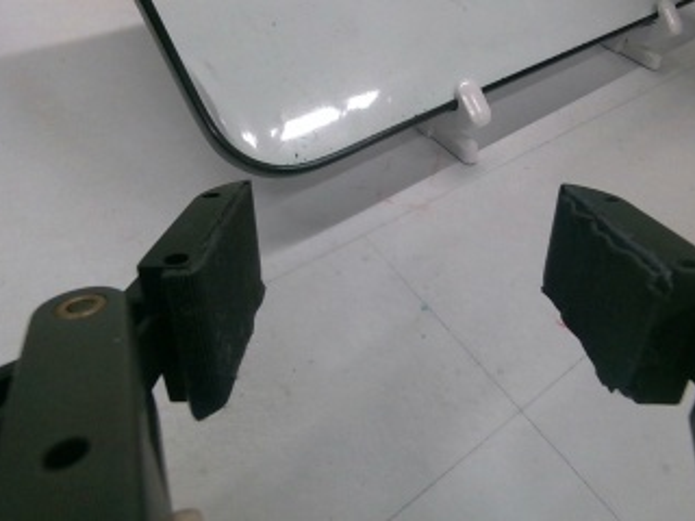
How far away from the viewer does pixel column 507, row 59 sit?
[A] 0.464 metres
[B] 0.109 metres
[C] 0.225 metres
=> [C]
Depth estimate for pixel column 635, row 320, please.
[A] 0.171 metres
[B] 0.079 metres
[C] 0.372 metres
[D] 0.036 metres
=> [B]
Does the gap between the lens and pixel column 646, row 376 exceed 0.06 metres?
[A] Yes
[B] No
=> [A]
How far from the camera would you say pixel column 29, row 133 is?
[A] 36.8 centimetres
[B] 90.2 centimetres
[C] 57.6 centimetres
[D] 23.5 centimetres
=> [D]
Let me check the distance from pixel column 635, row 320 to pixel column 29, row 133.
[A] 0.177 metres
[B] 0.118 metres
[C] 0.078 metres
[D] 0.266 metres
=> [D]
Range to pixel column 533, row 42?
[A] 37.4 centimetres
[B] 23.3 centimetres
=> [B]
